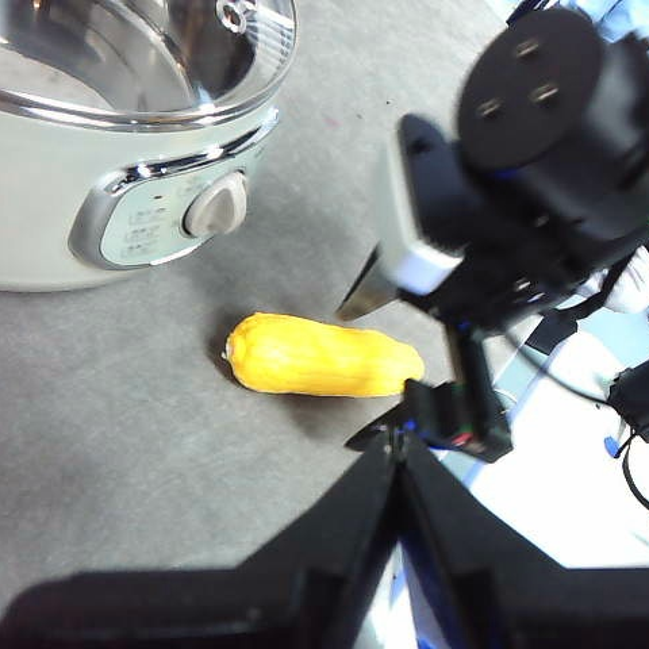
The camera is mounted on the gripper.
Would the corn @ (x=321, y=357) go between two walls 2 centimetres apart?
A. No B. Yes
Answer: A
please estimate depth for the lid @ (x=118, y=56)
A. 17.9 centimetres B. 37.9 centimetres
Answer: B
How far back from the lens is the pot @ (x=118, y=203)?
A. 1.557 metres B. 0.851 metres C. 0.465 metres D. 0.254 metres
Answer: D
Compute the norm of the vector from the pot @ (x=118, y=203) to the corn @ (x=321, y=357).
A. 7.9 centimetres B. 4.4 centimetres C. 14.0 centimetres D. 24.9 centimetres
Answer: C
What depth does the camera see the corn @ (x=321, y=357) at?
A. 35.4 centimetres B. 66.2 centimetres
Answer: A
